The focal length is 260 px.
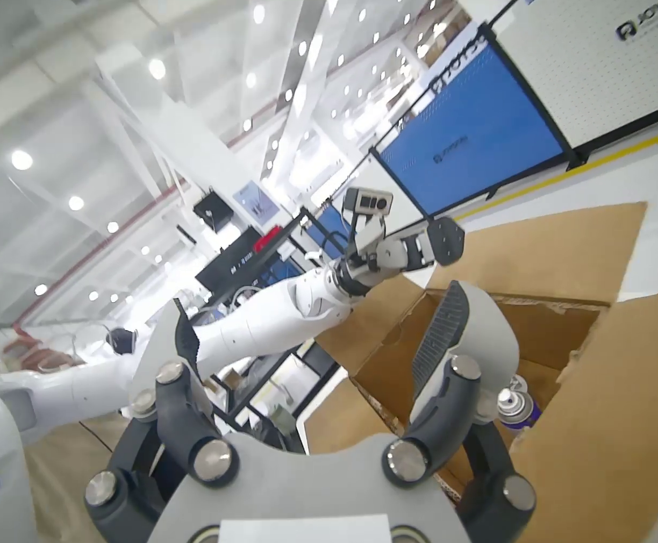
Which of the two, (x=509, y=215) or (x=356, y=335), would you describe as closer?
(x=356, y=335)

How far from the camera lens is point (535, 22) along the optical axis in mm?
1440

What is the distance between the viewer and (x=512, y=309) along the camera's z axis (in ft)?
1.097

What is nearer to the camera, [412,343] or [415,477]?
[415,477]

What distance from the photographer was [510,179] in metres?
2.151

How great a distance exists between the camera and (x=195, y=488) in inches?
2.27

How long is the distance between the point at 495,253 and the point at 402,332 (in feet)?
0.708

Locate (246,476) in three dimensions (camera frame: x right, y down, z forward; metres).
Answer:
(-0.020, 0.050, 0.060)

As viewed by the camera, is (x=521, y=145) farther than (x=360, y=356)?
Yes

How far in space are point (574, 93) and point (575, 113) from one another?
12.7 cm

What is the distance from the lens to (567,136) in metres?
1.748

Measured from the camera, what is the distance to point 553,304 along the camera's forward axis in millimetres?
284

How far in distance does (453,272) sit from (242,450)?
46.4cm

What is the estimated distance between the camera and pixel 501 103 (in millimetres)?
1827

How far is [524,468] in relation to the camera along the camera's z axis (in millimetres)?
191

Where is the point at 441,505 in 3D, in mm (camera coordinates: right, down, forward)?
(27, 56, 59)

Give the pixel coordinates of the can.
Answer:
(516, 402)
